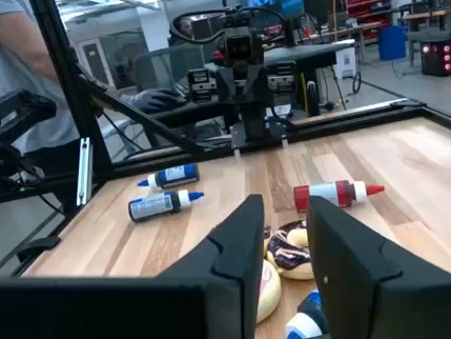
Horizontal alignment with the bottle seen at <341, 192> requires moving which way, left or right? Right for the bottle seen at <341, 192>.
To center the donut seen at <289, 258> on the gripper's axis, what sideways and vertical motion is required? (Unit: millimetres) Move 25mm right and 170mm down.
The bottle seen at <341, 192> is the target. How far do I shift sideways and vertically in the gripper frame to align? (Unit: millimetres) Move the gripper 105mm right and 156mm down.
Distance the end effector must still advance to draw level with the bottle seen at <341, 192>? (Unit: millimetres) Something like 314mm.
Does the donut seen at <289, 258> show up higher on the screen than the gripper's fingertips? No.
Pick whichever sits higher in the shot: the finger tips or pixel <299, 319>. The finger tips are higher in the shot.
